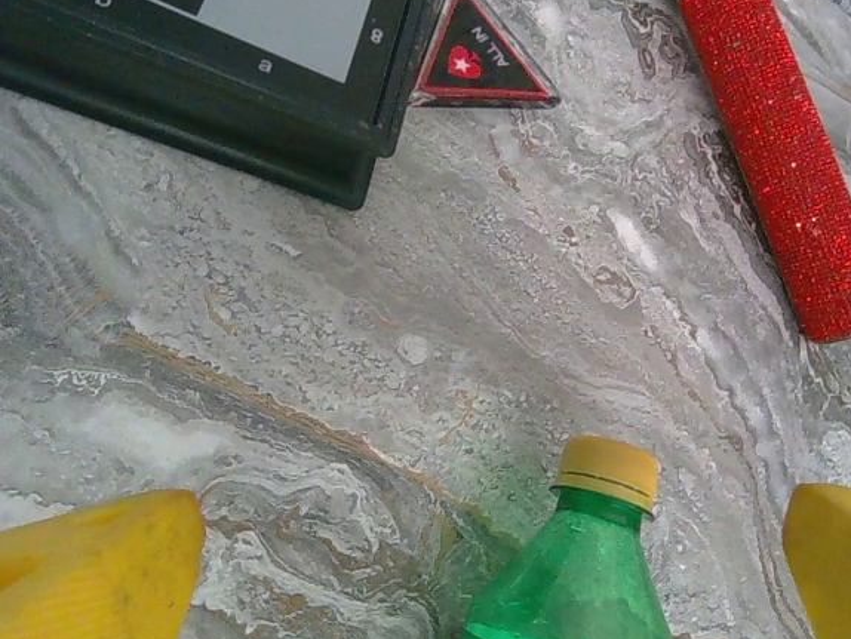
* **alignment offset from the gripper axis to the small triangular card at pixel (476, 61):** 0.6 cm left; 5.8 cm up.
* **the yellow cap at pixel (605, 472) left or right of hand:** Right.
* **forward fingertip travel left to the small triangular card at pixel (476, 61):** 18.5 cm.
